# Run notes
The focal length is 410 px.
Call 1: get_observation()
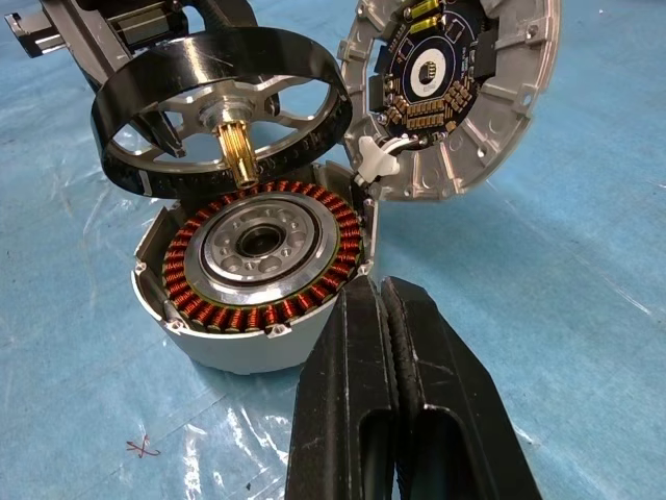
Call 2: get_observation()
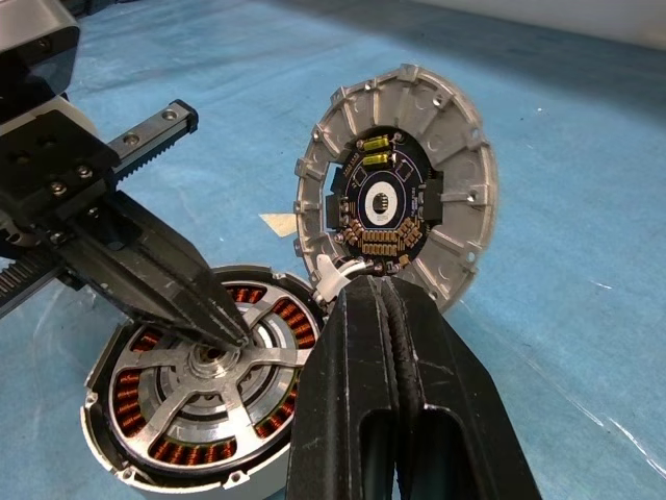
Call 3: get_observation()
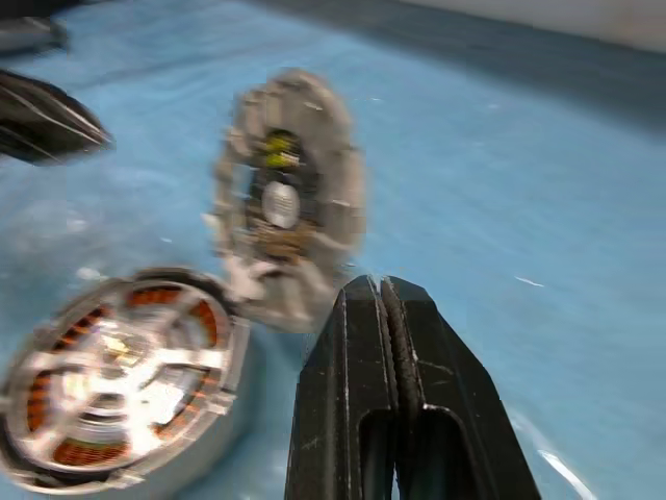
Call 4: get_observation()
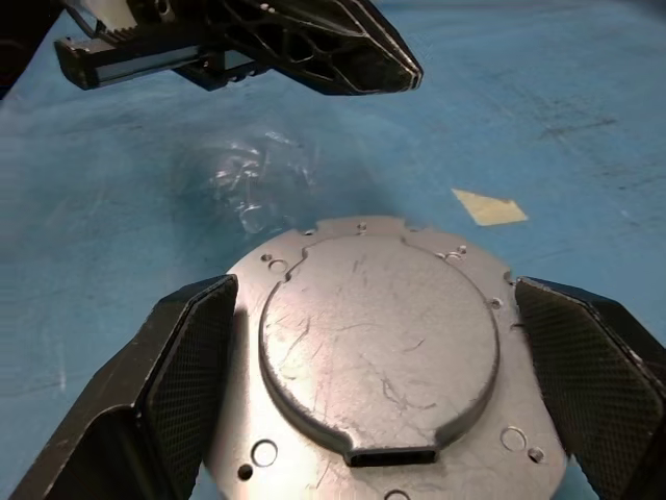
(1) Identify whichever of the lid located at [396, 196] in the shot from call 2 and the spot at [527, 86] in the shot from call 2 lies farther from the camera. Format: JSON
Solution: {"estimate": "spot at [527, 86] in the shot from call 2"}
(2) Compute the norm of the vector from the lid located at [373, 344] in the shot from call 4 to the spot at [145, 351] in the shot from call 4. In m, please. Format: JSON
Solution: {"estimate_m": 0.044}
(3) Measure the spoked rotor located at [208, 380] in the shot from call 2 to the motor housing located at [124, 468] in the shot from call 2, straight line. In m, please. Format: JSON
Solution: {"estimate_m": 0.036}
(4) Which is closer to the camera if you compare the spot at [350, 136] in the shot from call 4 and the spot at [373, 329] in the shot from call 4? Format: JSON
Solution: {"estimate": "spot at [373, 329] in the shot from call 4"}
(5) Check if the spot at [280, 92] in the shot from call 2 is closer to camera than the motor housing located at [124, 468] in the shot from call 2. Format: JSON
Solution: {"estimate": false}
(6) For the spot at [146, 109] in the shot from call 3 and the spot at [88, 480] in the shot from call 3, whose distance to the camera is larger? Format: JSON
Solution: {"estimate": "spot at [146, 109] in the shot from call 3"}
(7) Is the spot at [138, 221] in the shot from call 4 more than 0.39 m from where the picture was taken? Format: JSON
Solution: {"estimate": false}
